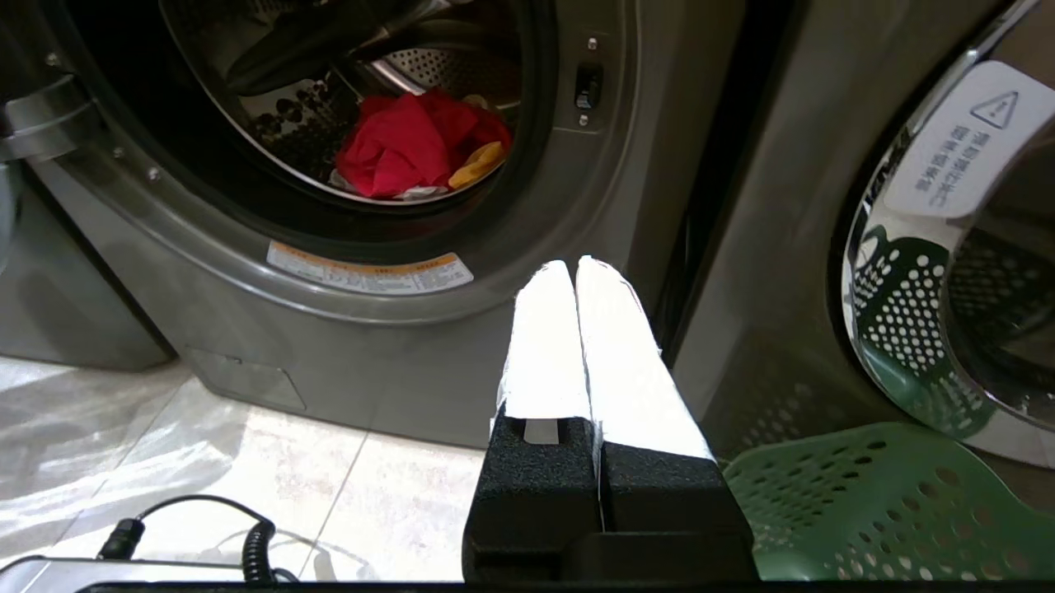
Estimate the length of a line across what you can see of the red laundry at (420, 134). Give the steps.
Physical span ≈ 10.1 cm
Edges: (415, 95), (427, 185)
Span in the image = sqrt((427 - 415)^2 + (185 - 95)^2) = 91 px
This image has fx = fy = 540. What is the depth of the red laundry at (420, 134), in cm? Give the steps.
Distance = focal length * physical span / span in the image = 540 * 10.1 / 91 = 59.9 cm
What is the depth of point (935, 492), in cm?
51.4
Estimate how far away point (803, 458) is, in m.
0.514
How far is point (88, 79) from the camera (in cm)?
47.4
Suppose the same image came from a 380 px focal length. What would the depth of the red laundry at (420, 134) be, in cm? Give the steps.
Distance = focal length * physical span / span in the image = 380 * 10.1 / 91 = 42.2 cm
